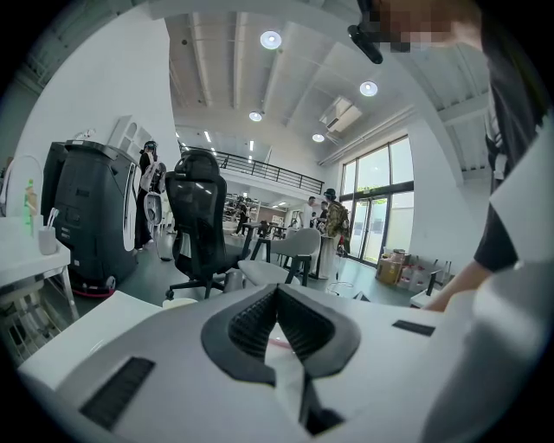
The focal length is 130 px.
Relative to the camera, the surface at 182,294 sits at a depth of 88.3 centimetres.
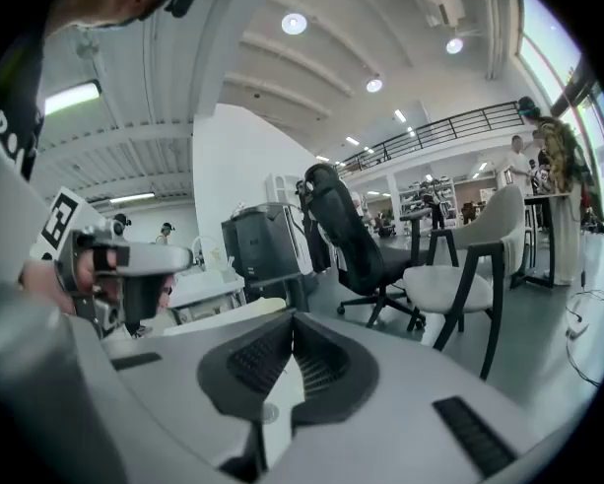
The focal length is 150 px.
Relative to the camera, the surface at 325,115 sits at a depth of 518.5 centimetres.
